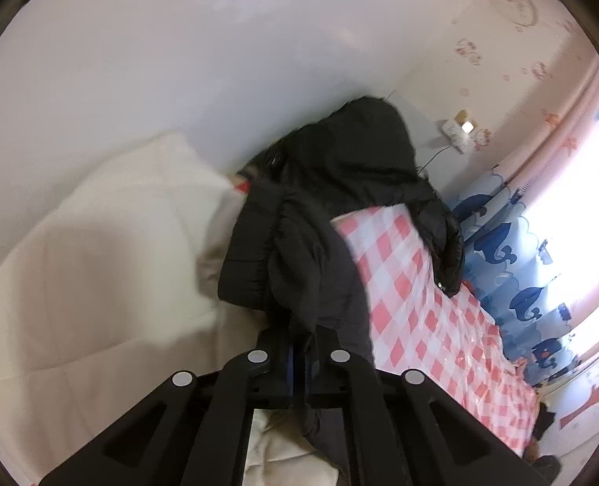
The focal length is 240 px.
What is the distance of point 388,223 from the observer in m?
0.568

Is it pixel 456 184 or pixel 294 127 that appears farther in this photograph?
pixel 456 184

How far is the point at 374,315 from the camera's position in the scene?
47.1 centimetres

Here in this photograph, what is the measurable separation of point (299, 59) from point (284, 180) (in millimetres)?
211

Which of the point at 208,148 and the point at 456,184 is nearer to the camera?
the point at 208,148

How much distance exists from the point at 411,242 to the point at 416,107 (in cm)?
62.4

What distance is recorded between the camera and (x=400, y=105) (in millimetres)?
845

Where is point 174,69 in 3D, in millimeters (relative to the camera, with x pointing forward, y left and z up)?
(150, 107, 152)

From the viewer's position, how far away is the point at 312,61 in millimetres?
300

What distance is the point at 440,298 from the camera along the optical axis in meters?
0.752

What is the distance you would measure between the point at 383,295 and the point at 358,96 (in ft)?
1.738

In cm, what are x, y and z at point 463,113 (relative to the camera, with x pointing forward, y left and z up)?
(72.8, -68.0, 53.8)

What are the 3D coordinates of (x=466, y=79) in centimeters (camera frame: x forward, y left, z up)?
(64.1, -69.0, 67.3)

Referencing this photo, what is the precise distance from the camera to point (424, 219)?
652 mm

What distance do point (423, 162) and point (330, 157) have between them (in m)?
0.686

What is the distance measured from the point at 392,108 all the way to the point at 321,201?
1.400 ft

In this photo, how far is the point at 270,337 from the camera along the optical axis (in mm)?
91

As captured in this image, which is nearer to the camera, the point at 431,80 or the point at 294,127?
the point at 294,127

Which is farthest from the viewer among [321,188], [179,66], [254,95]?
[321,188]

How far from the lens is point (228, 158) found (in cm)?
36.3

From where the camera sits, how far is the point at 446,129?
790 mm

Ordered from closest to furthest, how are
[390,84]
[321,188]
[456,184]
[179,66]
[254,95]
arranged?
[179,66] < [254,95] < [321,188] < [390,84] < [456,184]

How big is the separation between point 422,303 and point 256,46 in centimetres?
72.5
